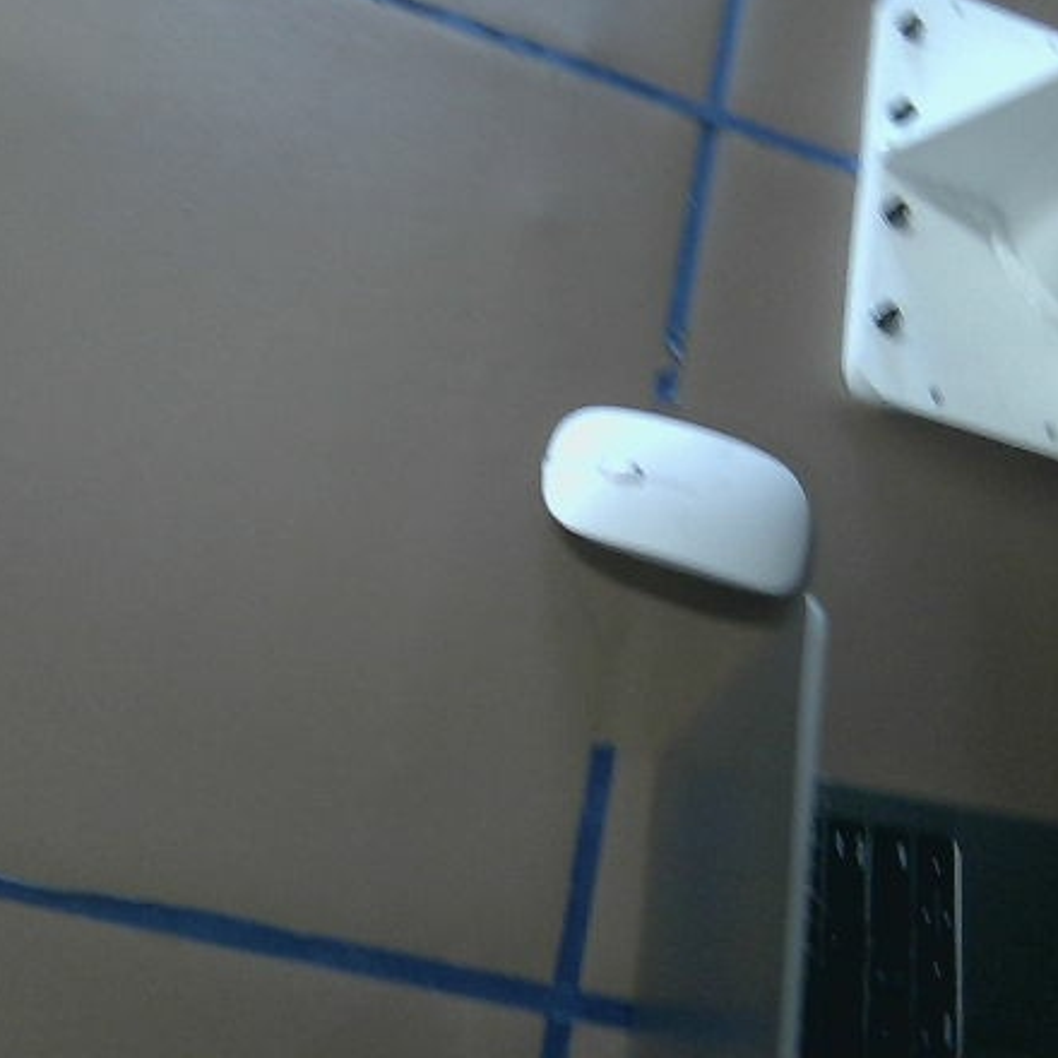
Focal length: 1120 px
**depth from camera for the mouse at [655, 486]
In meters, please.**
The depth is 0.43m.

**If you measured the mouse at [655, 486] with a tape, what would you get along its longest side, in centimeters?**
around 11cm

